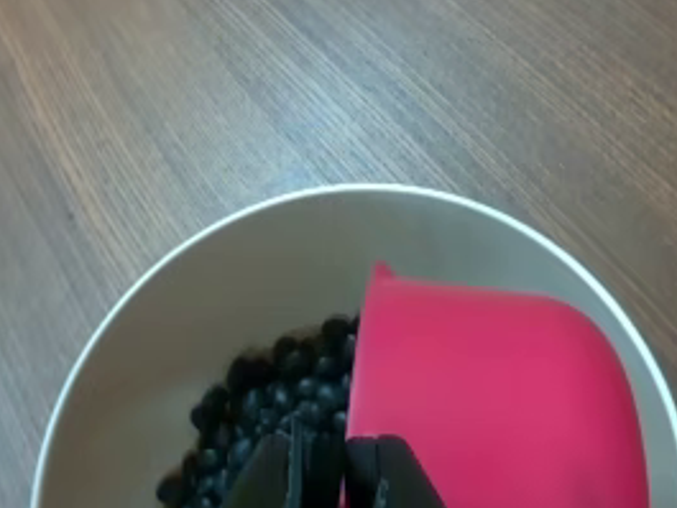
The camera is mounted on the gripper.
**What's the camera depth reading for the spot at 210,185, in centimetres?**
38.2 cm.

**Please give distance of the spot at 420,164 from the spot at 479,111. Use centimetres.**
3.7 cm.

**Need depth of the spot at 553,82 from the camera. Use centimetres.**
36.7 cm.

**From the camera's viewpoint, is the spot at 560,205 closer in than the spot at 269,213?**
No.

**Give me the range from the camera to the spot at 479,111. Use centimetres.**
36.9 cm.

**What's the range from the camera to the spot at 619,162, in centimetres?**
34.4 cm.

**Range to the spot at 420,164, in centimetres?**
36.4 cm.

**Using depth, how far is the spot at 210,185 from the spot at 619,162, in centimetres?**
18.1 cm.

